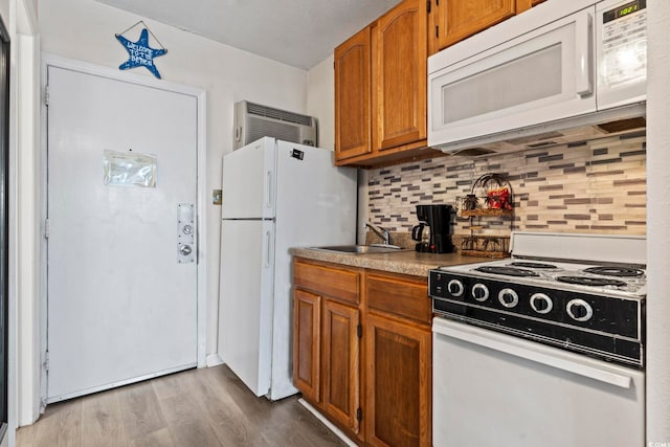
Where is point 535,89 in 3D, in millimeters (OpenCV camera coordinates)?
(738, -494, 1306)

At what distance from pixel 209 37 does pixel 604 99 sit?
2.54 m

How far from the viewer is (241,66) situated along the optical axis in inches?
111

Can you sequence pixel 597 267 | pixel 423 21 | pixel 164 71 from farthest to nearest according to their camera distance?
pixel 164 71 → pixel 423 21 → pixel 597 267

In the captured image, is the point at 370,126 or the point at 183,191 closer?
the point at 370,126

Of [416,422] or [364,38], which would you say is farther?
[364,38]

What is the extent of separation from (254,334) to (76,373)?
1.11 metres

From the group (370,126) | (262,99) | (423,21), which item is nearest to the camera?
(423,21)

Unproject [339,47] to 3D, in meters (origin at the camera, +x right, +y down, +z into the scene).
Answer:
(0.03, -1.14, 2.30)

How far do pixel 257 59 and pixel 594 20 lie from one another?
7.84 feet

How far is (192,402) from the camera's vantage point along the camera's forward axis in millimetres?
2117

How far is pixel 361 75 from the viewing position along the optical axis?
2121mm

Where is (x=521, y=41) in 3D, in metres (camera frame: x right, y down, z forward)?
(0.70, -0.68, 1.33)

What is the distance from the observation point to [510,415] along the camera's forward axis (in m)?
1.07

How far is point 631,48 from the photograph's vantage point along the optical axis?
1073mm

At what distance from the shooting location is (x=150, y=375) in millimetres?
2408

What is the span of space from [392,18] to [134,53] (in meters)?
1.71

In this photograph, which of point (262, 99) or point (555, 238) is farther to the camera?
point (262, 99)

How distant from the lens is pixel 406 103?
1.82m

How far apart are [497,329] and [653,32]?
2.90ft

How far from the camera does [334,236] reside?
2418mm

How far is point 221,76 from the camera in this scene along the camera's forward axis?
2732 millimetres

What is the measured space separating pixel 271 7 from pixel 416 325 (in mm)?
2105
